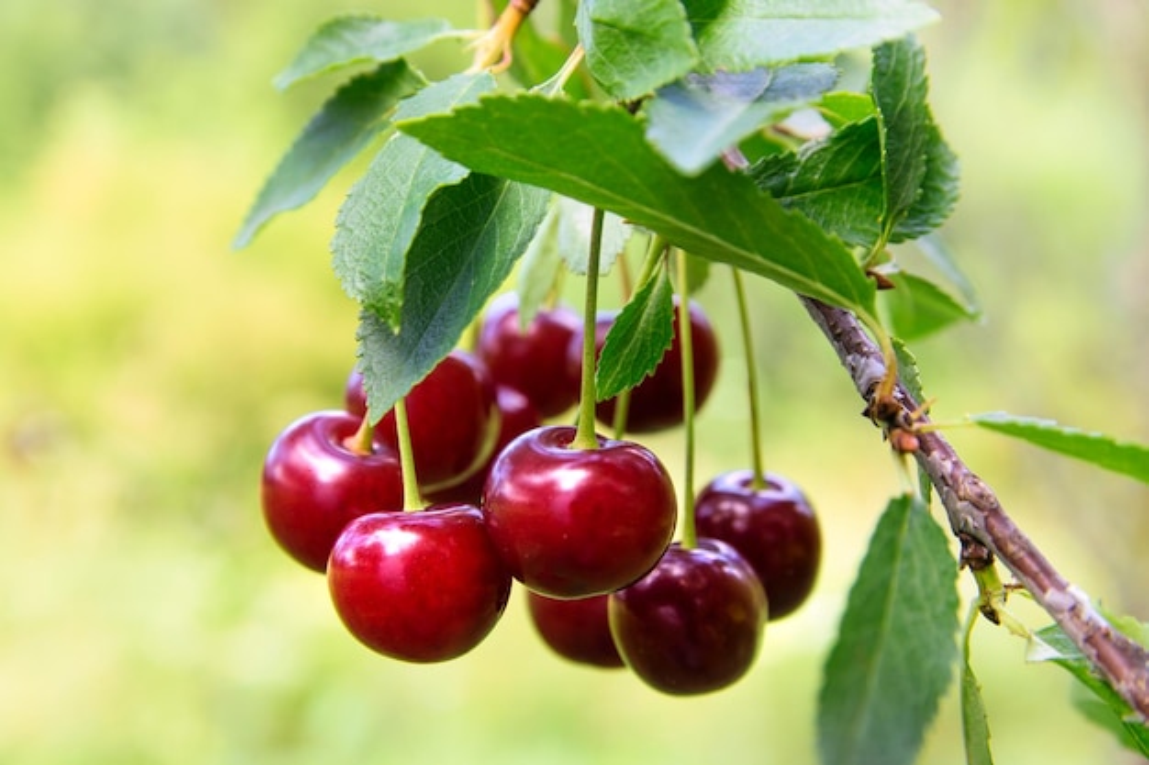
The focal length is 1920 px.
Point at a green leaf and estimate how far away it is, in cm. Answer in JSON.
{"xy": [648, 188], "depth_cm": 19.2}
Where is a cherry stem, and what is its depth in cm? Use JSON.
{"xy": [689, 402], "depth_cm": 25.9}
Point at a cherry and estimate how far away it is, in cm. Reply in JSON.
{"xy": [579, 512], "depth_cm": 21.0}
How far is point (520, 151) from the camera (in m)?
0.188
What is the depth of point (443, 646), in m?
0.220
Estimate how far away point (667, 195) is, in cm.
19.3
